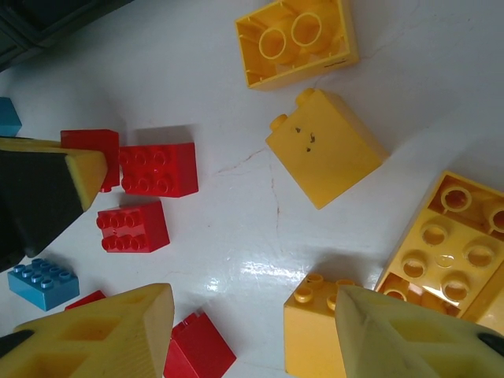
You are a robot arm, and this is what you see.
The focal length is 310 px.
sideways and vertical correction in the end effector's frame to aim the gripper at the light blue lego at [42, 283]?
7.4 inches left, 4.9 inches down
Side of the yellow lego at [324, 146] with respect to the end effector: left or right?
right
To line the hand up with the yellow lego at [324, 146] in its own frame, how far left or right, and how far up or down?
1.1 inches right, 1.3 inches up
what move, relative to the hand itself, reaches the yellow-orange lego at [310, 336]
1.0 inches right, 2.1 inches down, 1.1 inches forward
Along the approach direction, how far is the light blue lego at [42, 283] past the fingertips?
about 5.3 inches
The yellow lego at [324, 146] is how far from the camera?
about 4.8 inches
